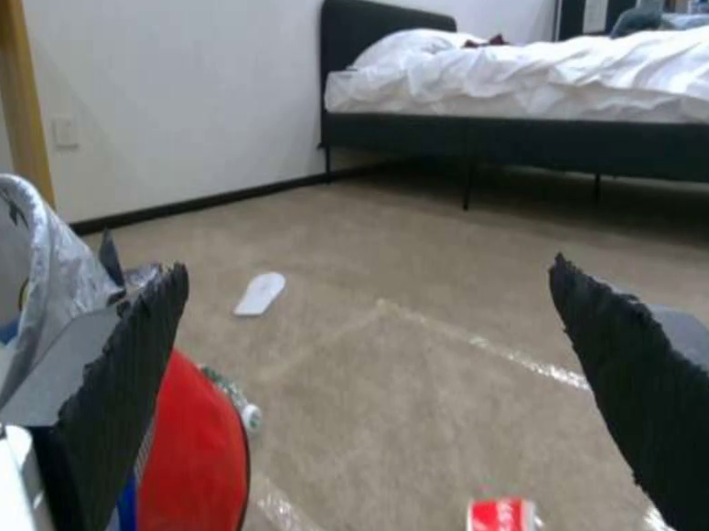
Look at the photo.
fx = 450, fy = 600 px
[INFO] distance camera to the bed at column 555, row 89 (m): 1.79
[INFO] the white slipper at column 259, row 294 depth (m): 1.29
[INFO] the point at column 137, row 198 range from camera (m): 2.03
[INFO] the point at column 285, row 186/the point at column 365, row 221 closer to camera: point at column 365, row 221
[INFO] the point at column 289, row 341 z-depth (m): 1.05
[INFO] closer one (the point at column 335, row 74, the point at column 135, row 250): point at column 135, row 250
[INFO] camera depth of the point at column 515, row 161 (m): 1.99
